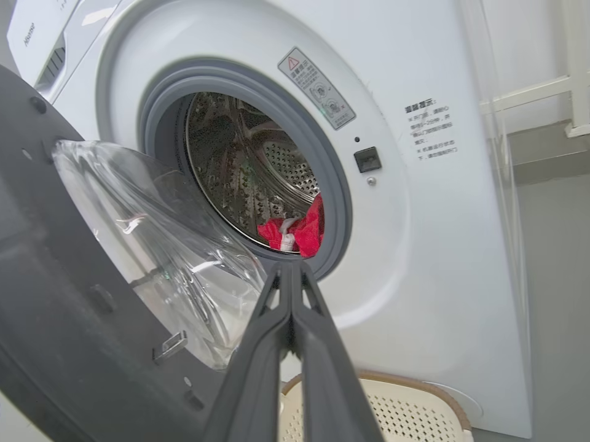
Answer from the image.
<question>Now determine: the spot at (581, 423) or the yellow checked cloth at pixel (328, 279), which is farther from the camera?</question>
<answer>I can't find the yellow checked cloth in this picture.</answer>
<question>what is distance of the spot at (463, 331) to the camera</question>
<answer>approximately 13.5 inches</answer>
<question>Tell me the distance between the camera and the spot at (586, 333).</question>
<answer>approximately 19.2 inches</answer>
